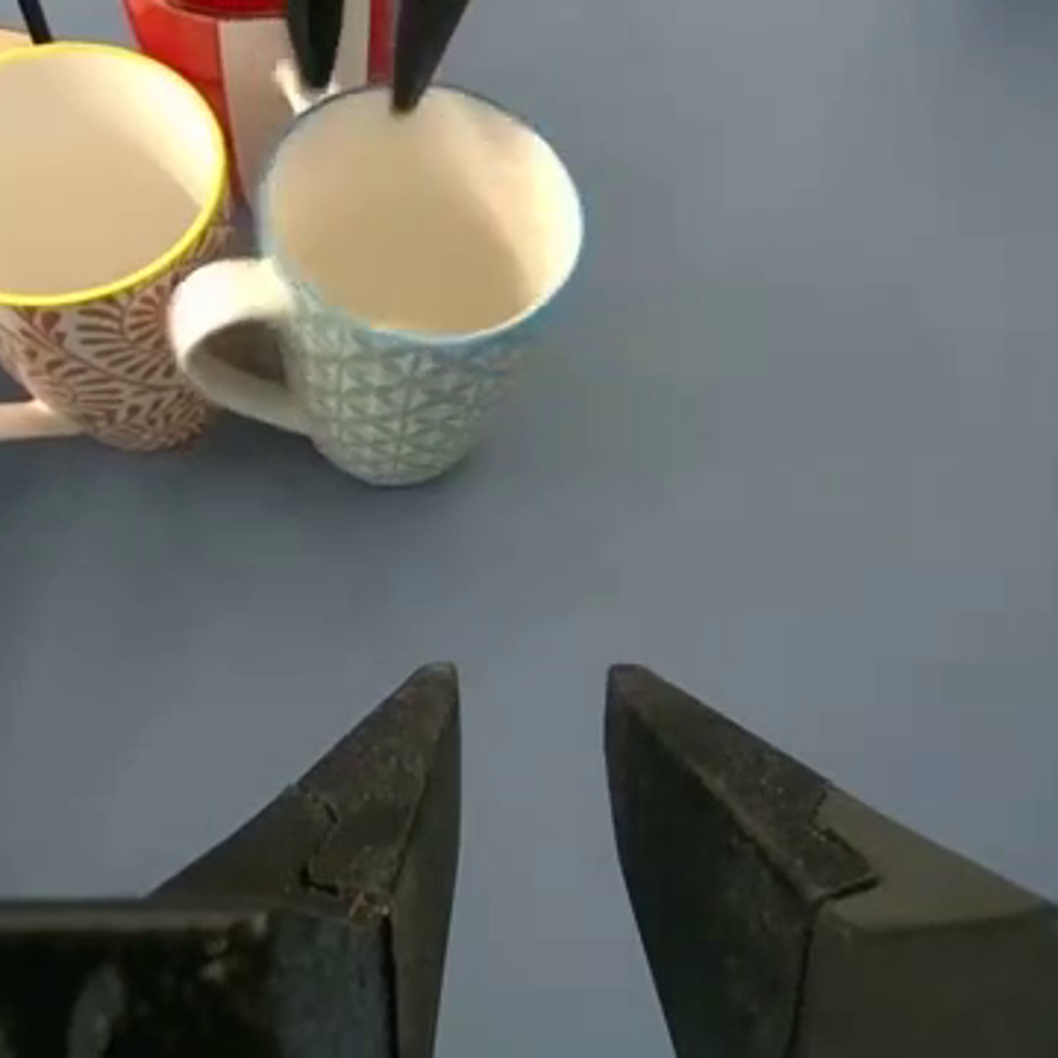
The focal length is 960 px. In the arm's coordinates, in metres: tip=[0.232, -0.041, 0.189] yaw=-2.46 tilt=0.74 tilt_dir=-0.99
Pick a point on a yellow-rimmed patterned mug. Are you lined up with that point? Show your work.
Yellow-rimmed patterned mug: at (51, 180)
Spot straight below the gripper: (425, 846)
Gap right in the picture ~ -0.115 m
Gap up in the picture ~ 0.173 m
Picture right, in the arm's axes = (cos(yaw), sin(yaw)) = (cos(-2.46), sin(-2.46)) = (-0.777, -0.630)
Picture up, in the arm's axes = (-sin(yaw), cos(yaw)) = (0.630, -0.777)
Move = gap right * picture right + gap up * picture up = -0.115 * (-0.777, -0.630) + 0.173 * (0.630, -0.777) = (0.198, -0.062) m
Goal = tip + move = (0.232, -0.041) + (0.198, -0.062) = (0.430, -0.103) m
Length of the move = sqrt(0.198**2 + (-0.062)**2) = 0.207 m
Lined up (within 0.02 m)? 0.207 >= 0.02, so no
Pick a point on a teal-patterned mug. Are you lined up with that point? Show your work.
Teal-patterned mug: at (418, 207)
Spot straight below the gripper: (425, 846)
Gap right in the picture ~ -0.010 m
Gap up in the picture ~ 0.164 m
Picture right, in the arm's axes = (cos(yaw), sin(yaw)) = (cos(-2.46), sin(-2.46)) = (-0.777, -0.630)
Picture up, in the arm's axes = (-sin(yaw), cos(yaw)) = (0.630, -0.777)
Move = gap right * picture right + gap up * picture up = -0.010 * (-0.777, -0.630) + 0.164 * (0.630, -0.777) = (0.111, -0.121) m
Goal = tip + move = (0.232, -0.041) + (0.111, -0.121) = (0.343, -0.162) m
Length of the move = sqrt(0.111**2 + (-0.121)**2) = 0.164 m
Lined up (within 0.02 m)? 0.164 >= 0.02, so no
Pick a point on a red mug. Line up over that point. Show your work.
Red mug: at (195, 48)
Spot straight below the gripper: (425, 846)
Gap right in the picture ~ -0.078 m
Gap up in the picture ~ 0.219 m
Picture right, in the arm's axes = (cos(yaw), sin(yaw)) = (cos(-2.46), sin(-2.46)) = (-0.777, -0.630)
Picture up, in the arm's axes = (-sin(yaw), cos(yaw)) = (0.630, -0.777)
Move = gap right * picture right + gap up * picture up = -0.078 * (-0.777, -0.630) + 0.219 * (0.630, -0.777) = (0.199, -0.121) m
Goal = tip + move = (0.232, -0.041) + (0.199, -0.121) = (0.431, -0.162) m
Length of the move = sqrt(0.199**2 + (-0.121)**2) = 0.233 m
Lined up already (within 0.02 m)? 0.233 >= 0.02, so no
